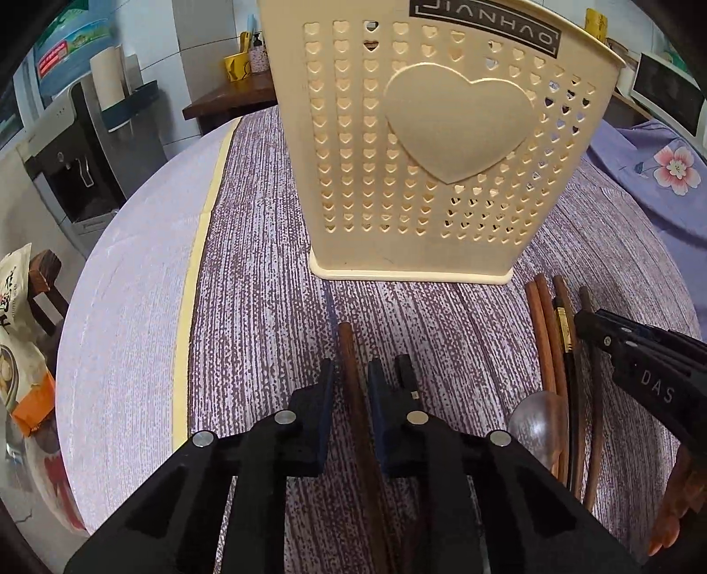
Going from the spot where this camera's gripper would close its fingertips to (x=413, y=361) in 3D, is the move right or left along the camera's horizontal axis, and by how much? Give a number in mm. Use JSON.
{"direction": "right", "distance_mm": 31}

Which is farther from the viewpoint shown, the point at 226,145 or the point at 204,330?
the point at 226,145

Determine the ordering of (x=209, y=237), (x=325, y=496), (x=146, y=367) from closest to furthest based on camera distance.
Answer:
(x=325, y=496) → (x=146, y=367) → (x=209, y=237)

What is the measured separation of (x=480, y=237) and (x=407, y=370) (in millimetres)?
78

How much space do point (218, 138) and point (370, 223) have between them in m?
0.296

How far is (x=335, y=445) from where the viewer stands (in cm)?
11.0

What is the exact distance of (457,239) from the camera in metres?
0.131

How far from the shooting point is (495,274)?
155 millimetres

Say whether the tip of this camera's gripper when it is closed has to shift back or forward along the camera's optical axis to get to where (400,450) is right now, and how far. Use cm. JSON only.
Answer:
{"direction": "back", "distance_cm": 6.4}

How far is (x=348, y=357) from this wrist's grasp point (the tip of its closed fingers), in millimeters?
5

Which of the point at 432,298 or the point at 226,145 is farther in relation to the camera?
the point at 226,145

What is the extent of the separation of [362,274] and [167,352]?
128 mm

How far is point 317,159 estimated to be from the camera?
0.096 meters

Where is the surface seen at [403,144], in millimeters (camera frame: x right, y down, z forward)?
(18, -56, 87)

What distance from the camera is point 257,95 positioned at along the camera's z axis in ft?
1.640

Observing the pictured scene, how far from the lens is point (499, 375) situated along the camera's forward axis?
4.94 inches

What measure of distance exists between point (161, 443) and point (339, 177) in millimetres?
161

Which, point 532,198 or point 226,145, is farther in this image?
point 226,145

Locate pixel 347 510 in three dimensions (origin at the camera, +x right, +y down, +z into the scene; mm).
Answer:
(-2, 94, 93)

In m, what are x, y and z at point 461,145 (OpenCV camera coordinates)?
(0.041, -0.057, 0.085)

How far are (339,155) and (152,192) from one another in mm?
270

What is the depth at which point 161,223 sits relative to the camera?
0.647ft

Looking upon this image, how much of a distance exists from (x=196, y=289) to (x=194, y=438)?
0.119 meters

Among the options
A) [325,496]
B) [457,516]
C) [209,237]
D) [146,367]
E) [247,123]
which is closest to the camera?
[457,516]

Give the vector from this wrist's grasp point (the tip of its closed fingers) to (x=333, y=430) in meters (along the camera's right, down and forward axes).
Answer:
(-0.009, 0.026, -0.017)

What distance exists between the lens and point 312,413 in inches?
3.30

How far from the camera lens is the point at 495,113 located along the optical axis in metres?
0.070
